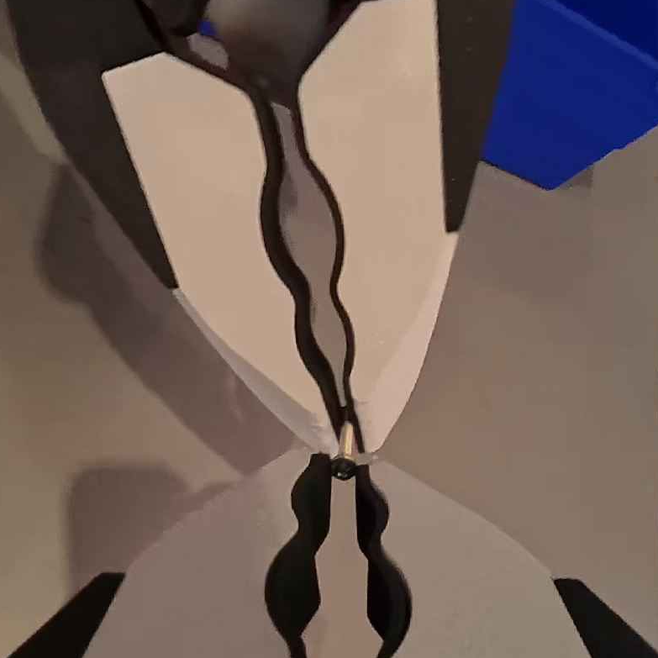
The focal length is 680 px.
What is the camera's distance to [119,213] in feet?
0.50

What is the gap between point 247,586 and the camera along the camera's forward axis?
3.38 inches

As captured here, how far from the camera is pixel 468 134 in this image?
0.475ft

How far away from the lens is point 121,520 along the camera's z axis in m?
0.27

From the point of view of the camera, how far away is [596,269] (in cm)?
45.0
